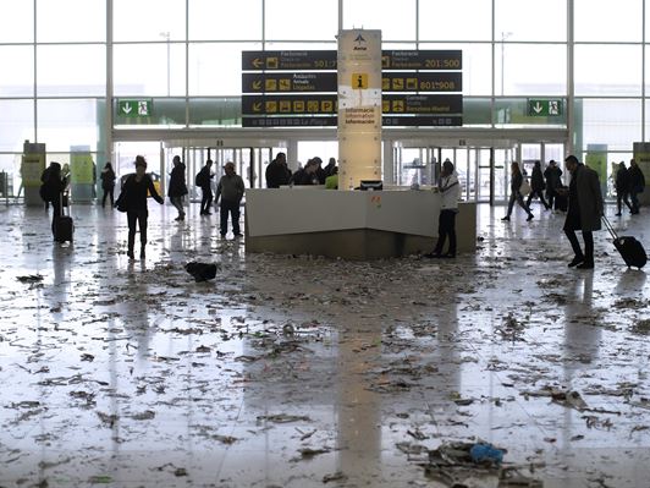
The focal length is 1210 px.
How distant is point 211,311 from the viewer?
12.1 m

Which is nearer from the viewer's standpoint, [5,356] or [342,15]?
[5,356]

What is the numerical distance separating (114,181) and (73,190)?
458 centimetres

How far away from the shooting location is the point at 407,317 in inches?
456

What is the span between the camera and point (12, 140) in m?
46.1

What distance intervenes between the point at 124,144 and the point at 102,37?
403cm

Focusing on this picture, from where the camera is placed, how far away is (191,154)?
147 feet

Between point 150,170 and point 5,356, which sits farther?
point 150,170

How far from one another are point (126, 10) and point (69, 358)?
1446 inches

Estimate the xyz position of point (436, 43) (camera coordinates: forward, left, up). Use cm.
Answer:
(4376, -406, 728)

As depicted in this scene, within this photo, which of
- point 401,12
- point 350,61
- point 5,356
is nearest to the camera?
point 5,356

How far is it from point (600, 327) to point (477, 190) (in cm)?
3599

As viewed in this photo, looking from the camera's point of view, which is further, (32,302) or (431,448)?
(32,302)

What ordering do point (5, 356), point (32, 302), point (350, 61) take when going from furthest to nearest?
point (350, 61)
point (32, 302)
point (5, 356)

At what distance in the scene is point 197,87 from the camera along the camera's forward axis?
4407 cm

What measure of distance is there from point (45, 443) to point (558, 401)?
3.14 m

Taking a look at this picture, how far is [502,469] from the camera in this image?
19.5 feet

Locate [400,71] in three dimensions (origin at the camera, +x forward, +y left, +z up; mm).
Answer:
(37877, -2361, 5413)

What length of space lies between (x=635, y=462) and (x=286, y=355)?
3748 mm

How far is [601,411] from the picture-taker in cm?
726

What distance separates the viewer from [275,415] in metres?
7.20

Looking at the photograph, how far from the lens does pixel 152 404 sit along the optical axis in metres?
7.56

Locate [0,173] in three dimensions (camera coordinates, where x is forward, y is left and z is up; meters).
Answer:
(45.27, 12.12, 2.65)
